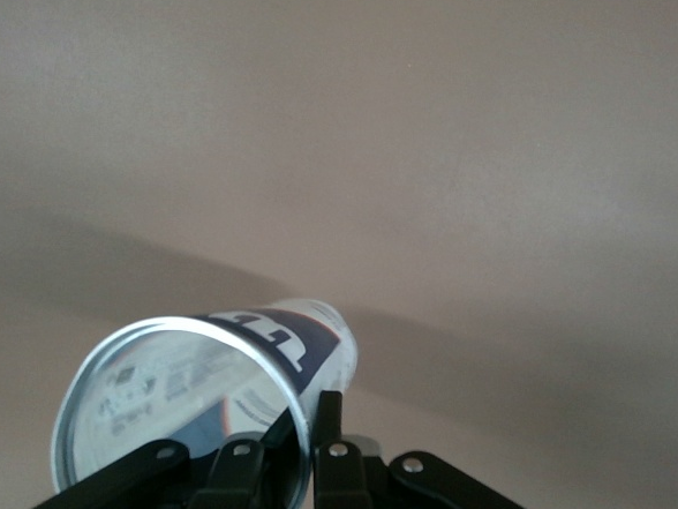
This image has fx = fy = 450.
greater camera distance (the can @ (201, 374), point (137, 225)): Point (137, 225)
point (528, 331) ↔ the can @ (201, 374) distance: 32 centimetres
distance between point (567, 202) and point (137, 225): 39 centimetres
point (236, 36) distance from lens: 38 centimetres
